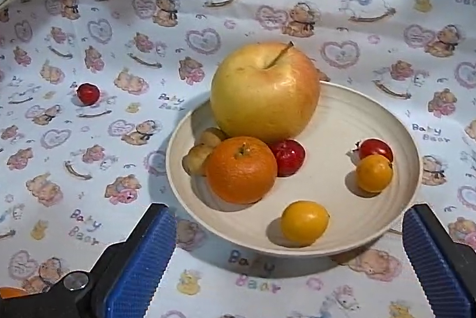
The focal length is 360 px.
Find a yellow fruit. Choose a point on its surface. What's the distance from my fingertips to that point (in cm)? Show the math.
Where the fingertips would meet: at (293, 211), depth ≈ 12.9 cm
Yellow fruit: at (305, 220), depth ≈ 21.3 cm
Forward = object depth - fingertip depth = 21.3 - 12.9 = 8.4 cm
Right of the fingertips ≈ 0.8 cm
Down from the fingertips ≈ 3.0 cm
Total distance = sqrt(forward^2 + right^2 + down^2) = sqrt(8.4^2 + 0.8^2 + 3.0^2) = 9.0 cm
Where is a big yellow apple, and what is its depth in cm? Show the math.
Position in the image: (265, 86)
Opposite edges: (211, 86), (319, 96)
Span in the image = sqrt((319 - 211)^2 + (96 - 86)^2) = 108 px
Physical span ≈ 8.4 cm
Distance = focal length * physical span / span in the image = 360 * 8.4 / 108 = 28.0 cm
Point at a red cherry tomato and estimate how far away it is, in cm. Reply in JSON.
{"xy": [372, 146], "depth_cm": 27.9}
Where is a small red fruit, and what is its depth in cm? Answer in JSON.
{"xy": [288, 151], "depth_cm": 26.6}
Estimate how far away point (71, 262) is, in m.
0.199
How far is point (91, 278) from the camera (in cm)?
7.0
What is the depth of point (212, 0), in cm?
30.8
